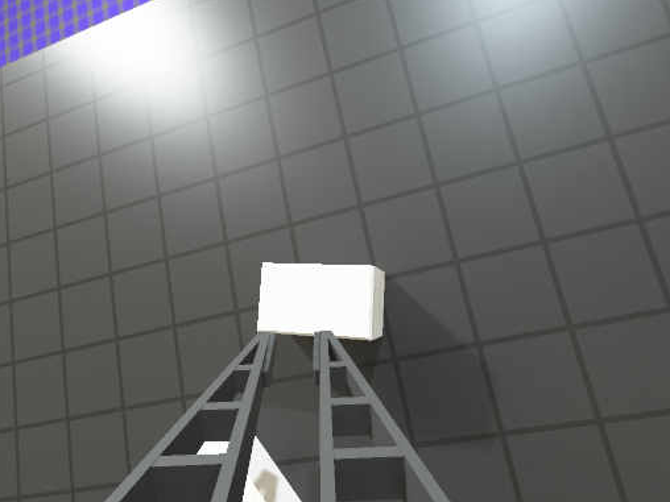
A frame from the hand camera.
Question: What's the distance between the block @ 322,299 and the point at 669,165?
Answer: ~0.156 m

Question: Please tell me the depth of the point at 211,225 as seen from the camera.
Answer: ~0.223 m

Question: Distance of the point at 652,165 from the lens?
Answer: ~0.172 m

